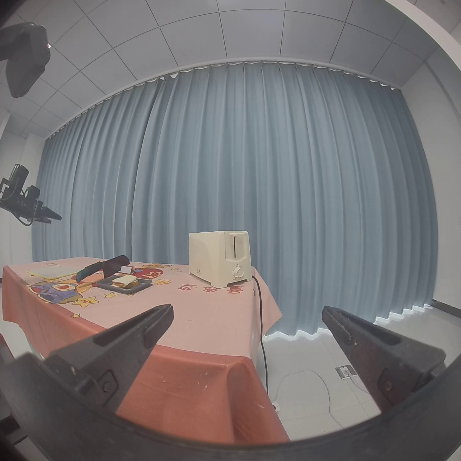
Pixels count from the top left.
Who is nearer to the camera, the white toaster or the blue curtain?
The white toaster sits closer.

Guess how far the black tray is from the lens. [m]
About 0.373 metres from the camera.

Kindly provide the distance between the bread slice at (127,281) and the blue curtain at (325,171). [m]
Around 1.441 metres.

